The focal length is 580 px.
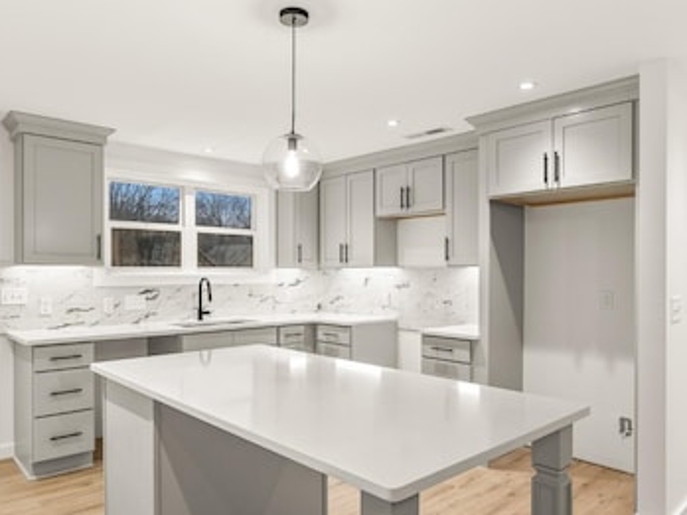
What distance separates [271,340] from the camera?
5023 millimetres

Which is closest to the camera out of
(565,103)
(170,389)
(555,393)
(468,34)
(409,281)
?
(170,389)

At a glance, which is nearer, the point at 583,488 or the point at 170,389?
the point at 170,389

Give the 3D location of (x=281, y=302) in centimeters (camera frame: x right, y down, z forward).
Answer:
(-63, 47, 582)

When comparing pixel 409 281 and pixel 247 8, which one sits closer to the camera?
pixel 247 8

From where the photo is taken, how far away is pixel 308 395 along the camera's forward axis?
2113 millimetres

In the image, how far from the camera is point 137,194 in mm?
5024

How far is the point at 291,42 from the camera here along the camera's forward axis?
281 centimetres

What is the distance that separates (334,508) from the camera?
3.21 m

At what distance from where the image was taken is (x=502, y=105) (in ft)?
12.3

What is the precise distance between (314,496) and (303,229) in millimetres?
3222

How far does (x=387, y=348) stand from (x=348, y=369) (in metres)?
2.77

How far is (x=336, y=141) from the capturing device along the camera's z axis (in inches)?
189

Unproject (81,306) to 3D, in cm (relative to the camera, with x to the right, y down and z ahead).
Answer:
(-206, 40, 456)

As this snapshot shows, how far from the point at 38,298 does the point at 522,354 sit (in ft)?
12.0

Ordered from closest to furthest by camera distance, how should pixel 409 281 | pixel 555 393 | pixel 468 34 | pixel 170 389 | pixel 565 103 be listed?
pixel 170 389
pixel 468 34
pixel 565 103
pixel 555 393
pixel 409 281

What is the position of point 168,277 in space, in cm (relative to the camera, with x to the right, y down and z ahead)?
(-153, 18, 506)

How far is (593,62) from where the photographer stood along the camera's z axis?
9.87 feet

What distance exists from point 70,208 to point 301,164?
249 cm

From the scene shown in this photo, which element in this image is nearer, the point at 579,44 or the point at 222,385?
the point at 222,385

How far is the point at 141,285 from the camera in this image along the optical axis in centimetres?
488

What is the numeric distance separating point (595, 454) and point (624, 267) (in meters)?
1.32

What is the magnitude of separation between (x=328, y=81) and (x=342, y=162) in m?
2.23
